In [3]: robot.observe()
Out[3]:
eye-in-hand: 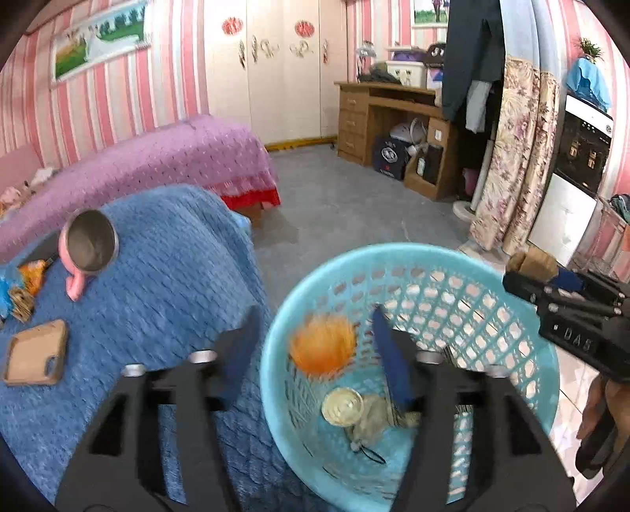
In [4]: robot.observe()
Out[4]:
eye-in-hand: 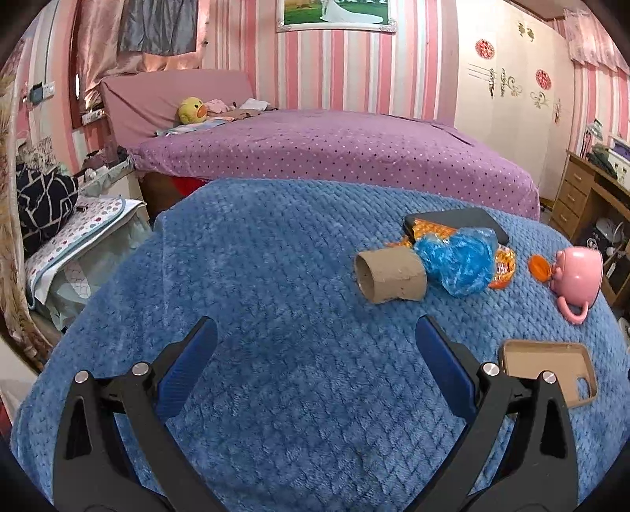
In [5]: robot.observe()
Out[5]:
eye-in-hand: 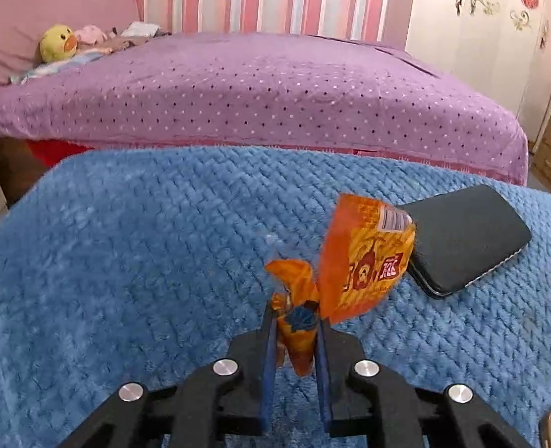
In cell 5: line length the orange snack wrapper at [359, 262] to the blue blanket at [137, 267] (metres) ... 0.140
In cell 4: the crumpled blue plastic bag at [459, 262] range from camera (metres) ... 0.191
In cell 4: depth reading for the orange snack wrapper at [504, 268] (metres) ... 0.217
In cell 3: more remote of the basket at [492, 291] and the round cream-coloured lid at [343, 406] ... round cream-coloured lid
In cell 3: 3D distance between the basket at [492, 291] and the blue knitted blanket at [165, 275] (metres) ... 0.329
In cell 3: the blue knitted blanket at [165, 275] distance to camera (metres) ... 0.201
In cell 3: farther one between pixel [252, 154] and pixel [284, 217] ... pixel [284, 217]
